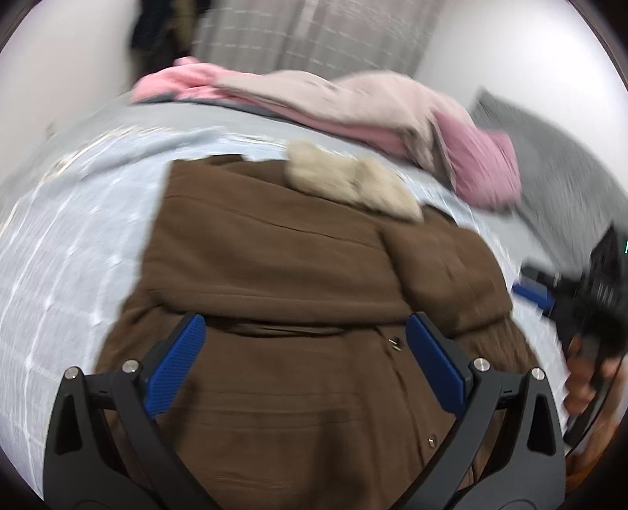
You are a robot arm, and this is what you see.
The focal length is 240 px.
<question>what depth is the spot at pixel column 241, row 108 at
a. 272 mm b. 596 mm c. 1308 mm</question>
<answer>b. 596 mm</answer>
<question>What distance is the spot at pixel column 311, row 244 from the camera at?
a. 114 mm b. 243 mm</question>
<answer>b. 243 mm</answer>
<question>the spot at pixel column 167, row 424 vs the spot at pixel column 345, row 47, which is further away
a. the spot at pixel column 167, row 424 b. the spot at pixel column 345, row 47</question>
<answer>b. the spot at pixel column 345, row 47</answer>
